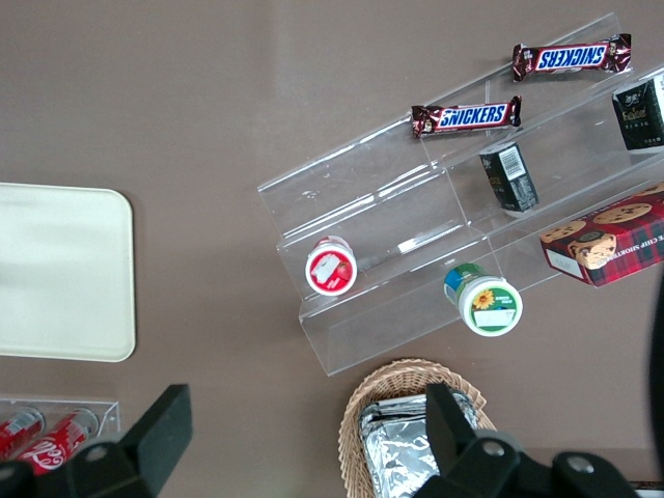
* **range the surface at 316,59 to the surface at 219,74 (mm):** 131
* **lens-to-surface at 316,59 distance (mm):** 543
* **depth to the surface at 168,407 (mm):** 122
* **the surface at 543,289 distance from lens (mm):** 591
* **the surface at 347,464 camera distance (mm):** 605
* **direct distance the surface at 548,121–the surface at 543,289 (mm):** 232
